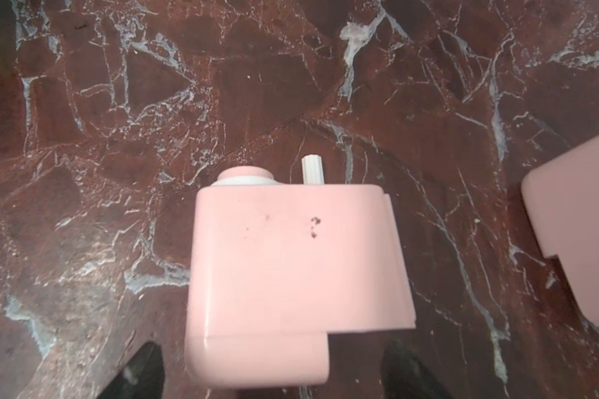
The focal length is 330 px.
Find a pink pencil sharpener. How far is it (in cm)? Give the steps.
Location: (294, 256)
Opposite edges: (190, 274), (409, 287)
Size in the image = sqrt((409 - 190)^2 + (287 - 274)^2) = 219 px
Real size: about 7.6 cm
Depth = focal length * real size / size in the image = 330 * 7.6 / 219 = 11.5 cm
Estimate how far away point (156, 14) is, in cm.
22.8
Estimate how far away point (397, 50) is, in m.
0.24
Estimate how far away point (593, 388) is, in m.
0.16
